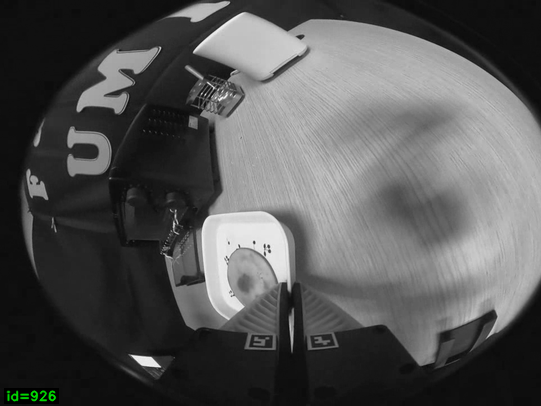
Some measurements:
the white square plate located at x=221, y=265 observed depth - 0.240 metres
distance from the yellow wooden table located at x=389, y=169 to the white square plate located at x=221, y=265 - 0.241 metres
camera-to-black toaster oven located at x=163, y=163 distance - 0.244 metres
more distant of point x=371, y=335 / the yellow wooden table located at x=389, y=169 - The yellow wooden table located at x=389, y=169
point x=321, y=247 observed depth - 0.169 metres
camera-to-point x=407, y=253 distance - 0.110 metres
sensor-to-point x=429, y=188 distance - 0.101 metres
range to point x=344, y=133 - 0.158 metres
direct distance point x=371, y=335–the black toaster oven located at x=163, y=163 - 0.314 metres
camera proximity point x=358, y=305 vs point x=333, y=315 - Point x=333, y=315
